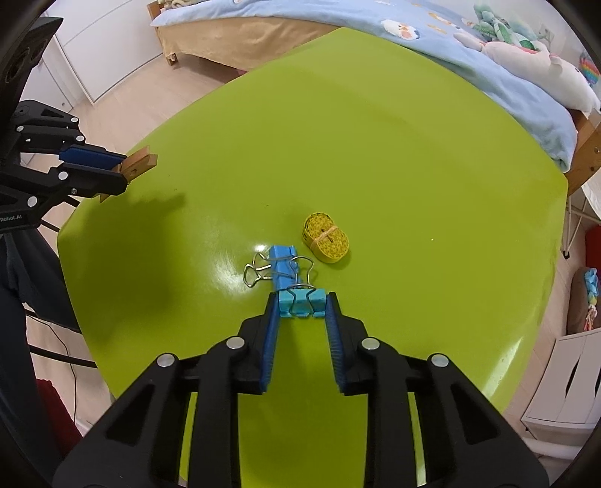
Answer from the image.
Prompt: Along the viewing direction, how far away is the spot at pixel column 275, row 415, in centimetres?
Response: Close to 10.6 cm.

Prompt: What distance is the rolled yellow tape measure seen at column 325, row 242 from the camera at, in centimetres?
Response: Roughly 13.0 cm from the viewpoint.

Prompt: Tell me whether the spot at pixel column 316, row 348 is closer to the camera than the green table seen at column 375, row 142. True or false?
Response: true

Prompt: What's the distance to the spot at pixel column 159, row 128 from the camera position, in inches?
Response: Its depth is about 7.7 in.

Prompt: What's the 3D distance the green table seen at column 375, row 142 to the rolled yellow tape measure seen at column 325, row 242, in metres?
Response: Just about 0.108 m.

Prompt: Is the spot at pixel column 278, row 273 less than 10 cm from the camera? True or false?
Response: false

